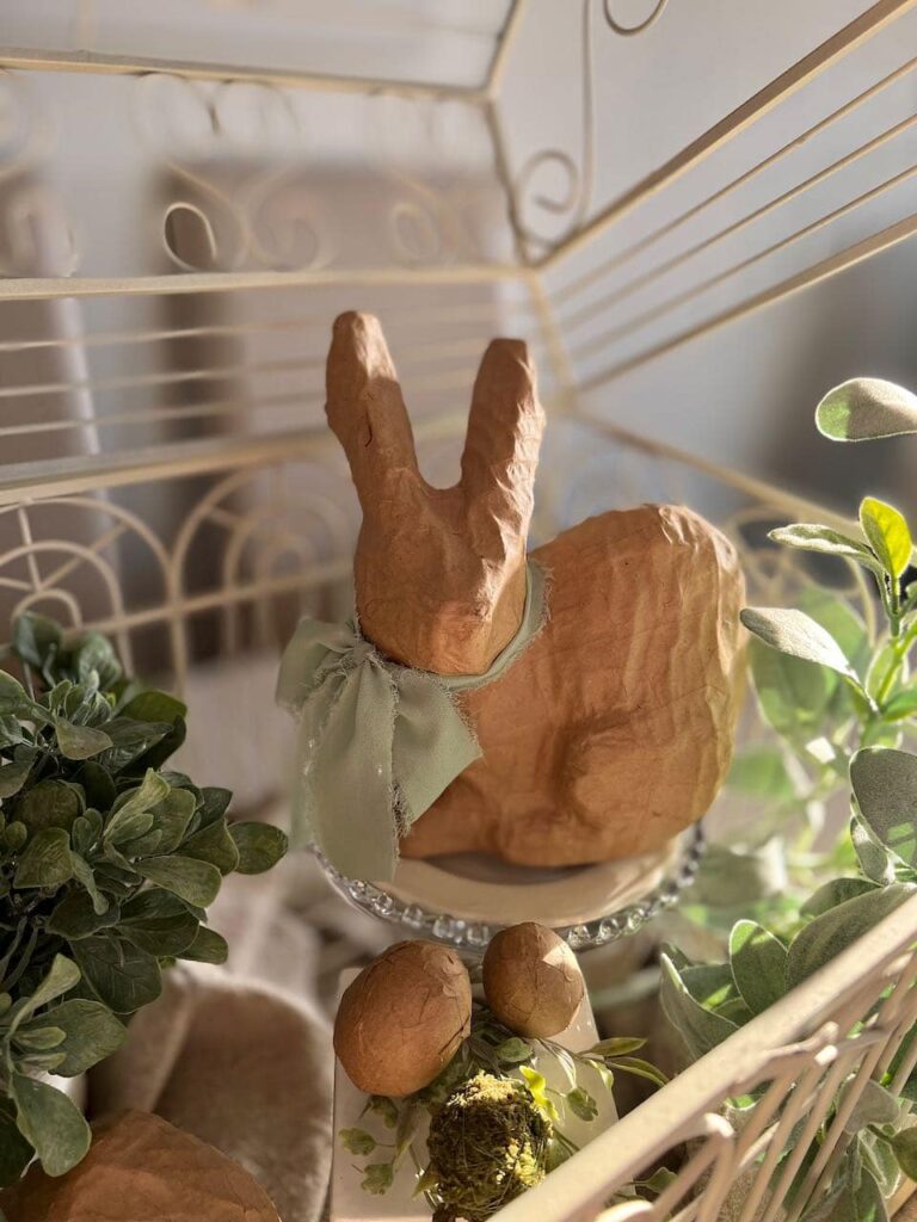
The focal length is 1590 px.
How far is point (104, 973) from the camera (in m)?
0.642
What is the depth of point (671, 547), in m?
0.710
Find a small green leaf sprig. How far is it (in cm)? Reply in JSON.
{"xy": [494, 1063], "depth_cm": 64.3}
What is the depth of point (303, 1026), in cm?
77.6
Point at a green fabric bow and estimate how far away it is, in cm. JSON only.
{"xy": [376, 736], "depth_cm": 67.4}
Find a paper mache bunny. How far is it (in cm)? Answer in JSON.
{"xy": [504, 650], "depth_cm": 68.8}
